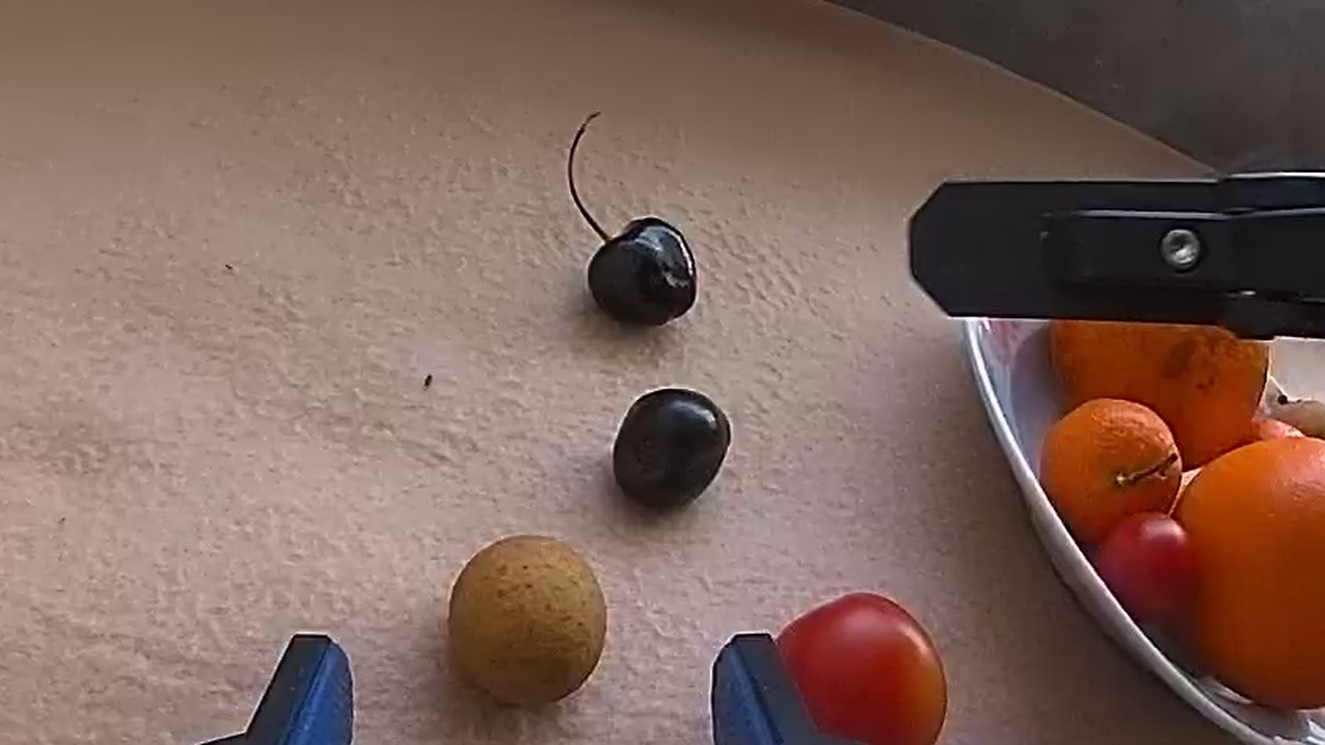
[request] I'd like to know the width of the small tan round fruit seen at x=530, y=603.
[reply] About 2.4 cm
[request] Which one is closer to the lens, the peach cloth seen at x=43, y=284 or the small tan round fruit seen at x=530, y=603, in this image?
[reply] The small tan round fruit
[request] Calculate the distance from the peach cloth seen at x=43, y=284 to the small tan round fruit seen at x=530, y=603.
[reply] About 11.9 cm
